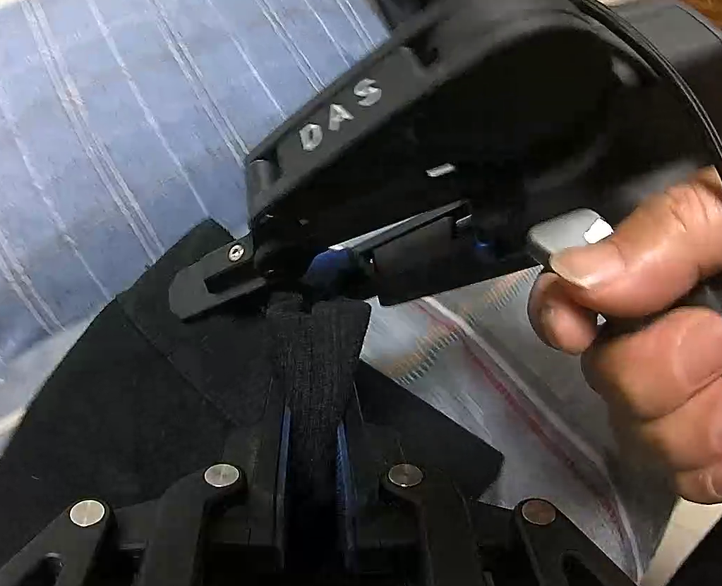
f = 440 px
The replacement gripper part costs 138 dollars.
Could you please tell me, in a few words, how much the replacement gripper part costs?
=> 138 dollars
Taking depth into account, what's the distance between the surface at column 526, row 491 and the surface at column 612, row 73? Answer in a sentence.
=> The straight-line distance between the surface at column 526, row 491 and the surface at column 612, row 73 is 16.6 cm.
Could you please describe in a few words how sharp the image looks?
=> Somewhat soft and blurry
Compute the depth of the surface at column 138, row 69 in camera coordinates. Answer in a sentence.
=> The distance between the lens and the surface at column 138, row 69 is 43.1 cm.
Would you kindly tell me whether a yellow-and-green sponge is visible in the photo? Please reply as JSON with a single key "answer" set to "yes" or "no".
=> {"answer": "no"}
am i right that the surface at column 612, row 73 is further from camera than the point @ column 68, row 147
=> No.
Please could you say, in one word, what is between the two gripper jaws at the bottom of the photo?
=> Fabric
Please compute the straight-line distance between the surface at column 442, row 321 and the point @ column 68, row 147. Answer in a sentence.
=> The distance from the surface at column 442, row 321 to the point @ column 68, row 147 is 43.6 cm.
